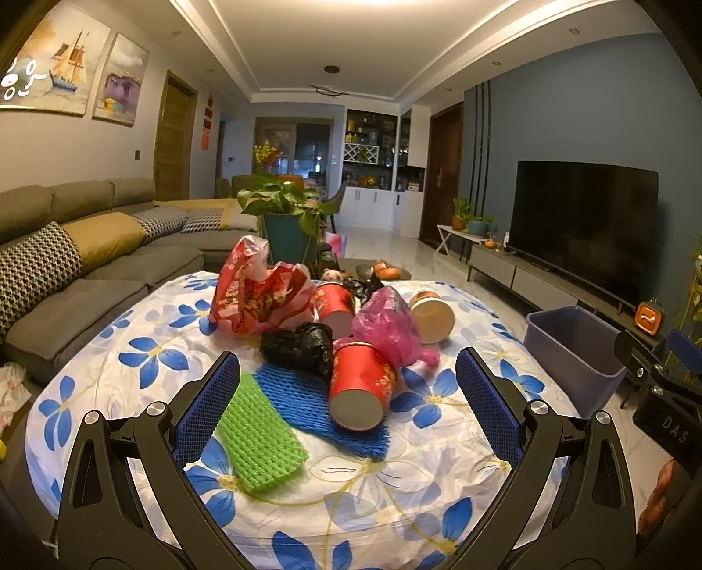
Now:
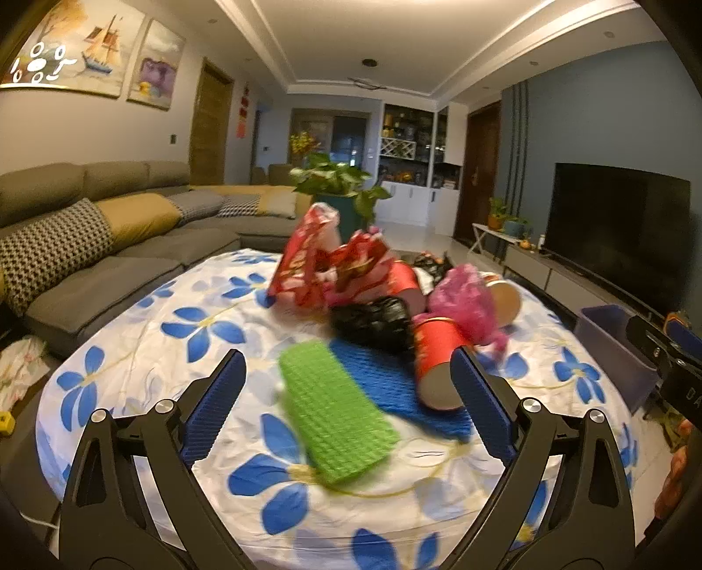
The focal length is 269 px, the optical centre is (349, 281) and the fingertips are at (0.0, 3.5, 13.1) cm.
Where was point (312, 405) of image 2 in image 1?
[232, 425]
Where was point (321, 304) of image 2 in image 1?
[255, 329]
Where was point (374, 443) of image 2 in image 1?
[283, 459]
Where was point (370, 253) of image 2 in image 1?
[291, 283]
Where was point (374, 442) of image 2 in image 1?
[284, 459]
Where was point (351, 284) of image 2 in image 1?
[273, 314]
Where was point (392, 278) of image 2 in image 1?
[321, 302]
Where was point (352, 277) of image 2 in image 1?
[273, 308]
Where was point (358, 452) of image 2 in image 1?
[269, 467]
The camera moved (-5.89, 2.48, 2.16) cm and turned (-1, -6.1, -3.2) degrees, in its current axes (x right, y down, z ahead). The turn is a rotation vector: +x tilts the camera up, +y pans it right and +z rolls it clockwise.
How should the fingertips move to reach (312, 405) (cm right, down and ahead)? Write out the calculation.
In image 1: (232, 425)
Lens distortion: too large to triangulate
Depth ~ 18.3 cm
Right of the camera ~ -2.7 cm
Down from the camera ~ 9.2 cm
From the fingertips = (right, down, depth) - fingertips = (-2.7, 9.2, 18.3) - (0.0, 3.5, 13.1) = (-2.7, 5.7, 5.2) cm
Would the fingertips close on that exact spot? no
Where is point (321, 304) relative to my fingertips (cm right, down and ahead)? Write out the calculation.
In image 1: (255, 329)
Lens distortion: too large to triangulate
Depth ~ 33.1 cm
Right of the camera = (x - centre x) * depth / focal length = (321 - 349) * 33.1 / 269 = -3.4 cm
Down from the camera = (y - centre y) * depth / focal length = (304 - 281) * 33.1 / 269 = 2.8 cm
From the fingertips = (right, down, depth) - fingertips = (-3.4, 2.8, 33.1) - (0.0, 3.5, 13.1) = (-3.4, -0.7, 20.0) cm
Would the fingertips close on that exact spot? no
